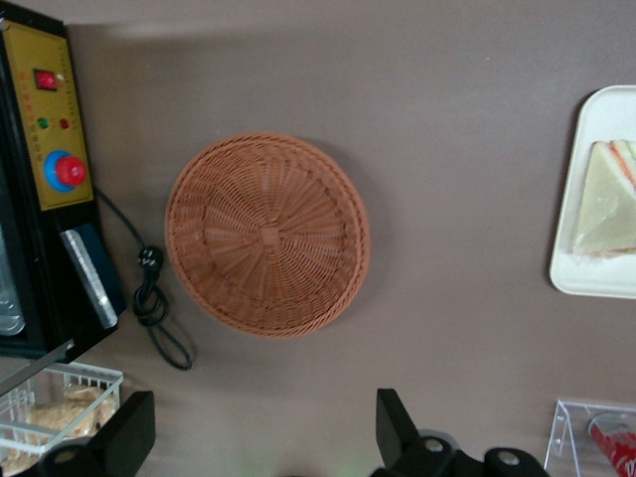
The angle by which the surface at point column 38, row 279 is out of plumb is 57 deg.
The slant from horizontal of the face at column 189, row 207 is 53 deg.
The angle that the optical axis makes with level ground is 72 deg.
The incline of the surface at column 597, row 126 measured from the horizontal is 1 deg.
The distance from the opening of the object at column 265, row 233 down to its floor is 45 mm.
